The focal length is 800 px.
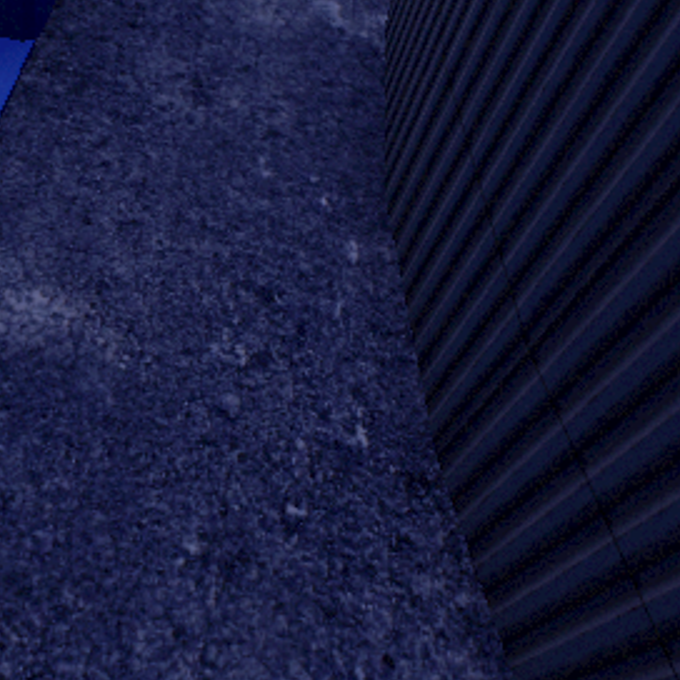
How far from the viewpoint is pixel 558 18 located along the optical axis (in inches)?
102

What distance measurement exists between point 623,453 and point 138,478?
1847mm

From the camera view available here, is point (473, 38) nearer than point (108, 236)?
Yes

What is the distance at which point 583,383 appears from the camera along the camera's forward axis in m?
2.61

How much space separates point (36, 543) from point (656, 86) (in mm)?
2632

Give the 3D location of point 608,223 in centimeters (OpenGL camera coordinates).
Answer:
(81, 36, -238)

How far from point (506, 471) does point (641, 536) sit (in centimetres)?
72

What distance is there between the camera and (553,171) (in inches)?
105

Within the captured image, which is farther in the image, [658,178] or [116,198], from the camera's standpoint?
[116,198]

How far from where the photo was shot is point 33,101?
4.08 metres

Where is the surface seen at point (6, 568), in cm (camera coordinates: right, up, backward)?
(-117, -76, -307)

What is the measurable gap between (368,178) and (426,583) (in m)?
2.10

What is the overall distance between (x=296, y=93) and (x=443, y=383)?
2.05 meters

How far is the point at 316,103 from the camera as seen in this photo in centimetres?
459

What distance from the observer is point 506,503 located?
319 centimetres

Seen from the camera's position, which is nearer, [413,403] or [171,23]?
[413,403]

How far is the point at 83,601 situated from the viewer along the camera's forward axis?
309cm

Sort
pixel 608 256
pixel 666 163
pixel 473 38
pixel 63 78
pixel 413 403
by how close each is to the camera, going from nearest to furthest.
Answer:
pixel 666 163, pixel 608 256, pixel 473 38, pixel 413 403, pixel 63 78

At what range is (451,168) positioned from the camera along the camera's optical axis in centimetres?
349

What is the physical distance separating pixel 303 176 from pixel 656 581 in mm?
2656

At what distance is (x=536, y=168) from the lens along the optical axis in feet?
9.11

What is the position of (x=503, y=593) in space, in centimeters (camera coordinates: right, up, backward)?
(63, -93, -331)

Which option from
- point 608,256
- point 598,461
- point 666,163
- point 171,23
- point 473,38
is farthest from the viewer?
point 171,23
